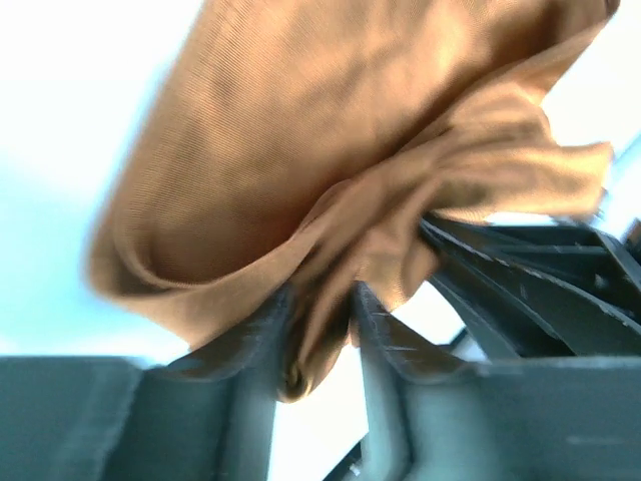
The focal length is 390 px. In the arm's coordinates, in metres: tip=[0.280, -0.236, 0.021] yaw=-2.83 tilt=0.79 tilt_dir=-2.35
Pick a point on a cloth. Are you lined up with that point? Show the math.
Cloth: pixel (312, 124)
Going straight down, the gripper lands at: (314, 286)
Gap right in the image ≈ 0.010 m
Gap up in the image ≈ 0.057 m
Image right, in the arm's axes = (cos(yaw), sin(yaw)) = (cos(-2.83), sin(-2.83)) = (-0.952, -0.307)
Image up, in the arm's axes = (-sin(yaw), cos(yaw)) = (0.307, -0.952)
Move = gap right * image right + gap up * image up = 0.010 * (-0.952, -0.307) + 0.057 * (0.307, -0.952) = (0.008, -0.057) m
Goal = tip + move = (0.280, -0.236) + (0.008, -0.057) = (0.288, -0.293) m
Length of the move = sqrt(0.008^2 + (-0.057)^2) = 0.058 m
Lined up (within 0.02 m)? 0.058 >= 0.02, so no
